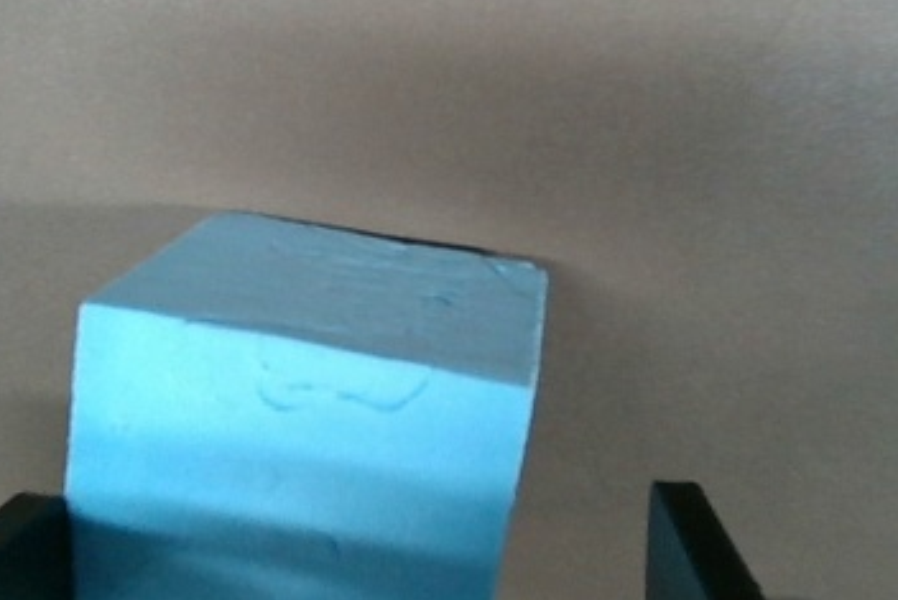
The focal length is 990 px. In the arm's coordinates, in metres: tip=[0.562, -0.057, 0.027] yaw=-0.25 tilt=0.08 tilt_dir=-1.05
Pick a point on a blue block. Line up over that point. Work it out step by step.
Blue block: pixel (299, 491)
Where the gripper would land: (359, 540)
Offset right in the picture ~ -0.008 m
Offset up in the picture ~ 0.023 m
Picture right, in the arm's axes = (cos(yaw), sin(yaw)) = (cos(-0.25), sin(-0.25)) = (0.969, -0.247)
Picture up, in the arm's axes = (-sin(yaw), cos(yaw)) = (0.247, 0.969)
Move = offset right * picture right + offset up * picture up = -0.008 * (0.969, -0.247) + 0.023 * (0.247, 0.969) = (-0.002, 0.024) m
Goal = tip + move = (0.562, -0.057) + (-0.002, 0.024) = (0.560, -0.033) m
Distance to move = sqrt((-0.002)**2 + 0.024**2) = 0.024 m
Lined up to begin with (within 0.02 m)? 0.024 >= 0.02, so no
